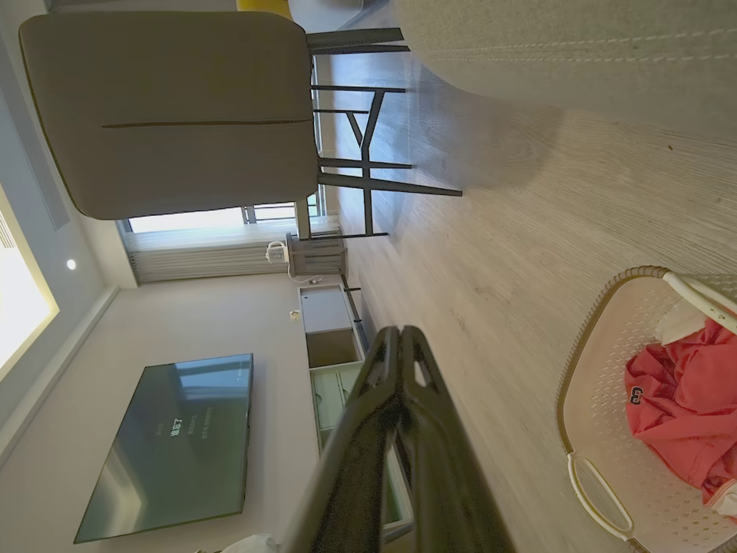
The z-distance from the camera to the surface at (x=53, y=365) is 2.84m.
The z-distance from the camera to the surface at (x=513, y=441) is 0.93m.
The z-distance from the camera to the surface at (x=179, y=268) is 3.56m.
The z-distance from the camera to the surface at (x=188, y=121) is 0.82m.
